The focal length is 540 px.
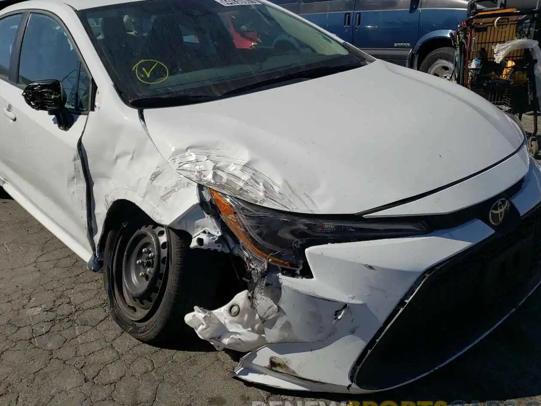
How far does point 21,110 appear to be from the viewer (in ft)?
10.8

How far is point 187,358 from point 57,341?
2.43 feet

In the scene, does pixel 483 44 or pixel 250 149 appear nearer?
pixel 250 149

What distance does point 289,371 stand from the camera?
80.2 inches

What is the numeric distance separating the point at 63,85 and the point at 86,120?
423 millimetres

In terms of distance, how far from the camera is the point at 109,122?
99.2 inches

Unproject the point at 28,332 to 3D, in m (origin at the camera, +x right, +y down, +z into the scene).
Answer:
(-1.29, 0.69, 2.88)

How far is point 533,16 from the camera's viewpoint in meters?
4.96

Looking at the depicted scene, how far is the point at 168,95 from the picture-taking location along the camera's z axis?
2580 millimetres

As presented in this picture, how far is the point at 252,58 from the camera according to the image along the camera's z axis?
3006mm

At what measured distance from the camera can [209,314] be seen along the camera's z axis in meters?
2.13

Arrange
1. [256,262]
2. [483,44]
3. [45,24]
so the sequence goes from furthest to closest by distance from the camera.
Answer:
[483,44], [45,24], [256,262]

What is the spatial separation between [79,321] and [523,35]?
4.53 m

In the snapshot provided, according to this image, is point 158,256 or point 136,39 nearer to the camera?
point 158,256

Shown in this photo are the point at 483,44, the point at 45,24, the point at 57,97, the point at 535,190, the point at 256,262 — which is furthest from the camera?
the point at 483,44

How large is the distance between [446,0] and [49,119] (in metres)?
4.65

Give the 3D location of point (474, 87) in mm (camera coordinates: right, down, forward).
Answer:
(1857, -1051, 4931)

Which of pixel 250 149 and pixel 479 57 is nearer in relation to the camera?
pixel 250 149

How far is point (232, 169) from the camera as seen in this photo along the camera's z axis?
2096 millimetres

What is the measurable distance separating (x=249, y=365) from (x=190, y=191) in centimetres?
71

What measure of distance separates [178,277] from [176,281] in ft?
0.07

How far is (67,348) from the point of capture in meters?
2.72

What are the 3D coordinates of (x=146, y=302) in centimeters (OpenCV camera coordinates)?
(-58, 47, 254)
